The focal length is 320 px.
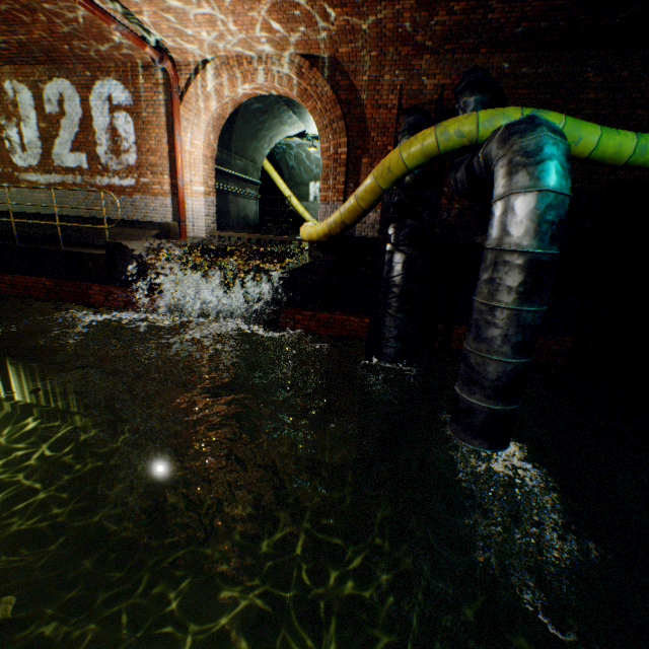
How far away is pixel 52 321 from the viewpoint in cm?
797

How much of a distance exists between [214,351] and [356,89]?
672 centimetres

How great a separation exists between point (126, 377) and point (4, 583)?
13.1 ft

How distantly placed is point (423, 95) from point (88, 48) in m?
7.96

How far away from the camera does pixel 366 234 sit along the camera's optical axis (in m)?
8.06

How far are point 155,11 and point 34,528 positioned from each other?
10.4 m

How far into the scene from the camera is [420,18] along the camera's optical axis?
19.6 ft

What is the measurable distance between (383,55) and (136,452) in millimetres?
10639

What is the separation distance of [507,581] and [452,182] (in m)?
7.09

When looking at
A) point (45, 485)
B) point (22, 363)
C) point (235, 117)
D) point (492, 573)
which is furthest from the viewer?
point (235, 117)

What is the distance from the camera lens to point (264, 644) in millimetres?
4805

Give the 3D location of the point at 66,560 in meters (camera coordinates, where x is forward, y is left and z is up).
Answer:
(5.75, 4.57, -4.18)

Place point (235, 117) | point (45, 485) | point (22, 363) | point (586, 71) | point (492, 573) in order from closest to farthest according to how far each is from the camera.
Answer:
point (492, 573), point (586, 71), point (45, 485), point (22, 363), point (235, 117)

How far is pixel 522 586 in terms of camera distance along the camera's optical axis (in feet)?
18.7

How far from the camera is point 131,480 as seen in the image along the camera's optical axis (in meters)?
7.25

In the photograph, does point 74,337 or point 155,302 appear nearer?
point 155,302

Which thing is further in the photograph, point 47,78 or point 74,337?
point 47,78

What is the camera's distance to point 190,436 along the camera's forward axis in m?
7.95

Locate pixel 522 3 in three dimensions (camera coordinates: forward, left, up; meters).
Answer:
(5.48, -3.35, 5.42)

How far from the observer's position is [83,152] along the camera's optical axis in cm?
900

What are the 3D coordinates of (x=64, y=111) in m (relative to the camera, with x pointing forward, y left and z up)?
(8.78, 7.04, 5.78)

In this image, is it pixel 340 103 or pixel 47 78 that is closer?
pixel 340 103

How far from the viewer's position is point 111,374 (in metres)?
8.05
